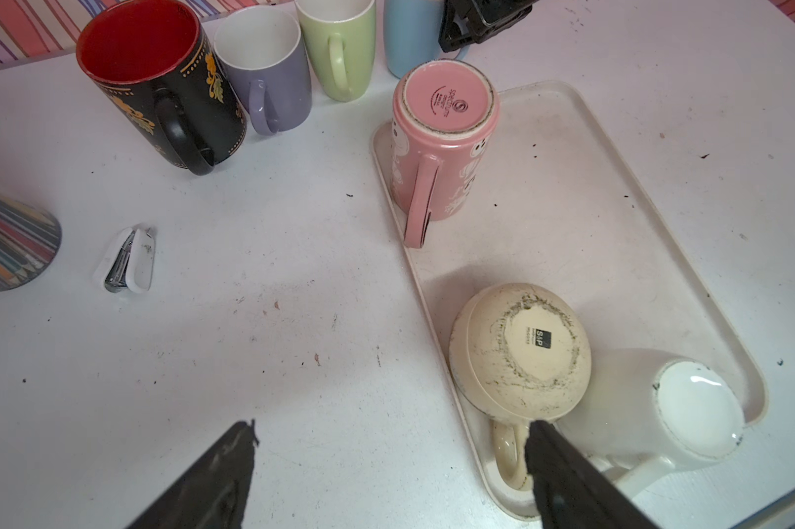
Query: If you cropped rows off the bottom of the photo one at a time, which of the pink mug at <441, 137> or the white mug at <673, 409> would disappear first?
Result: the white mug
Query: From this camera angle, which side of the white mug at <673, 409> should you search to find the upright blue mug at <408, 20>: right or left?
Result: left
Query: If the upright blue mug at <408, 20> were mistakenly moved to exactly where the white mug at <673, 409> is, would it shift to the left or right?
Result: right
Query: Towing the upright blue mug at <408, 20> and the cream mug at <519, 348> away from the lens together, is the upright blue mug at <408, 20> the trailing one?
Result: no
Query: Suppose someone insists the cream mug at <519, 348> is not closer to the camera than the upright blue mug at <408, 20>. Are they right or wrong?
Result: wrong
